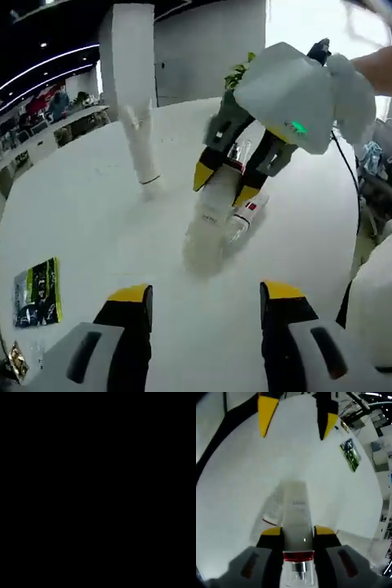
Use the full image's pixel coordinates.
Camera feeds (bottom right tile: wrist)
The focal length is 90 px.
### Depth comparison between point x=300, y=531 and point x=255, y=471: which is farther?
point x=255, y=471

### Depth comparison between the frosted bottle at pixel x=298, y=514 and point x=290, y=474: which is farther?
point x=290, y=474

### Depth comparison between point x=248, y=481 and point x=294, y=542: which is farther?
point x=248, y=481

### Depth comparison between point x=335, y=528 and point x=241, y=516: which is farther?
point x=335, y=528

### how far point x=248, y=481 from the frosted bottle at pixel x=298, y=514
about 4.5 inches

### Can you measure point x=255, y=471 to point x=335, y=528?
about 10.8 inches

